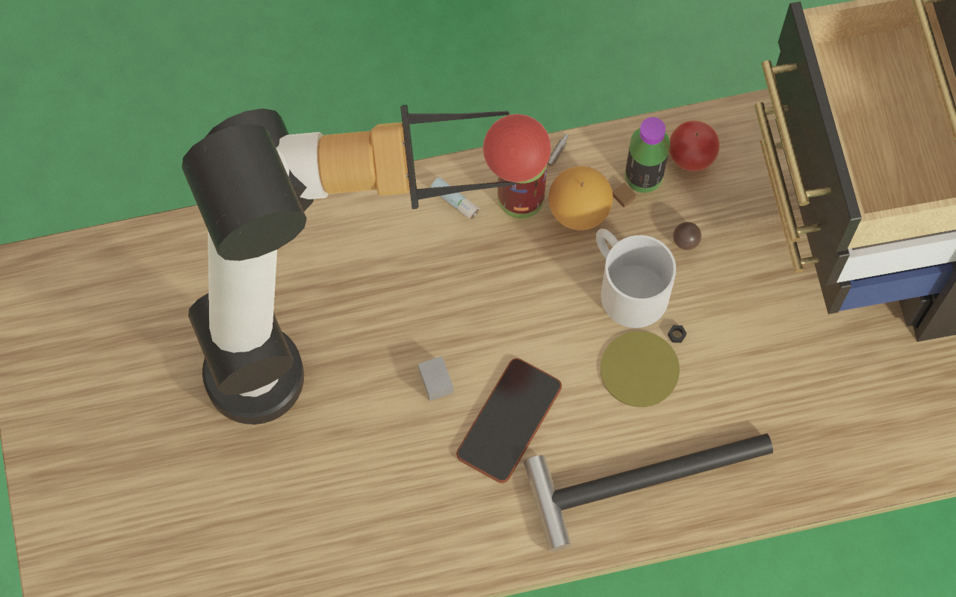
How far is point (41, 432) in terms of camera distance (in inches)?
90.33

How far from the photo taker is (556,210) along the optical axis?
233.9 centimetres

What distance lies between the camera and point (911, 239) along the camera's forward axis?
2141 millimetres

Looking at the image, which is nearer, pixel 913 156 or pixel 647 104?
pixel 913 156

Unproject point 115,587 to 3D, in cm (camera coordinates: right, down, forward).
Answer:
(-41.9, 33.4, 222.9)

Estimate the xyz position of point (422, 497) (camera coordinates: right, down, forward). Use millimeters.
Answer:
(-65, 234, 2265)

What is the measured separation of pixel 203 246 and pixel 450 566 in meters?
0.503

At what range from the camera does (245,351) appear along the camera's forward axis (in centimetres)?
212.8

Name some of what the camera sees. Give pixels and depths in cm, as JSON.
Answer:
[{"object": "mug", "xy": [635, 278], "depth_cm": 235.6}]

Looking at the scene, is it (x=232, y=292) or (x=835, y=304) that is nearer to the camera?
(x=232, y=292)

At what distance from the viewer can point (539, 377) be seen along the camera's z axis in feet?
7.573

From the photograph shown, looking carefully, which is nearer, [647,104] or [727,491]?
[727,491]

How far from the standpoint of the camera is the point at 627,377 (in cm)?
231.2

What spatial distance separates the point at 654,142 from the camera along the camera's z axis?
7.497ft

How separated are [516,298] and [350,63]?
1.080 meters

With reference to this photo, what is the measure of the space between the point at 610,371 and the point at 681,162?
27.8 centimetres

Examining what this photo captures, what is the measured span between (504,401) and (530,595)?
0.777 meters

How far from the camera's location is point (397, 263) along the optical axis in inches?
93.25
